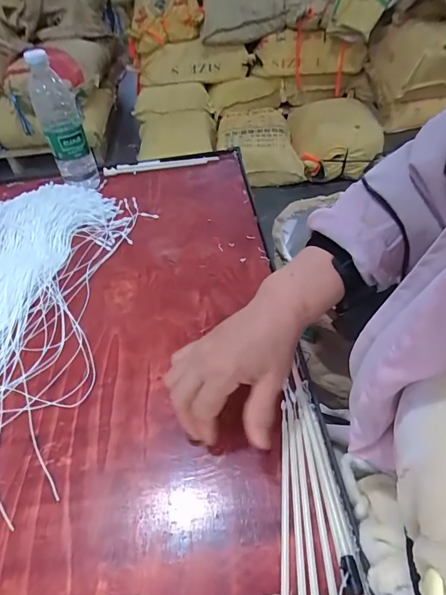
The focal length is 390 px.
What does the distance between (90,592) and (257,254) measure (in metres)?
0.402

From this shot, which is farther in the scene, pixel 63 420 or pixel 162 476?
pixel 63 420

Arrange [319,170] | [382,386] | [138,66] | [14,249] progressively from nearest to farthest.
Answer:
[382,386], [14,249], [319,170], [138,66]

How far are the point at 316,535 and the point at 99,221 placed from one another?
1.711 ft

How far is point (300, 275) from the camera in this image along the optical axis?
0.352m

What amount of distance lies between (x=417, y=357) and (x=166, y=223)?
47.3 cm

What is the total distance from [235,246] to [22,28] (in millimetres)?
2451

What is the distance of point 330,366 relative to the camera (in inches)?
27.38

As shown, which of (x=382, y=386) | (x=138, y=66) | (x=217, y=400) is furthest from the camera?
(x=138, y=66)

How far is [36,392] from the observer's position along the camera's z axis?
419mm

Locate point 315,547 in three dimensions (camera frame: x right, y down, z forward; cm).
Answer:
(7.1, 19.1, 29.7)

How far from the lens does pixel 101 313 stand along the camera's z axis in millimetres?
487

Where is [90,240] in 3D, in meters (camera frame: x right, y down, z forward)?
(-0.202, -0.086, 0.589)

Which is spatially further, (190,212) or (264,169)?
(264,169)

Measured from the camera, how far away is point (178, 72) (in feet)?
8.085

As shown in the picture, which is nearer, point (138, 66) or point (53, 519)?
point (53, 519)

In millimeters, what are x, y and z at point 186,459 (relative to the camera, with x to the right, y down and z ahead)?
(-34, 150, 359)

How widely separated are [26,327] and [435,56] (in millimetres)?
2040

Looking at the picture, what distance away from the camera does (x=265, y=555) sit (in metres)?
0.296

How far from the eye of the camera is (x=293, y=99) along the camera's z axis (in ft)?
7.514

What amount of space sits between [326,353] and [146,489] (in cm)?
44.3

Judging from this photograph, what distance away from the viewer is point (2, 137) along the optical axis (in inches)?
86.34

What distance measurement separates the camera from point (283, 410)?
37.8 cm
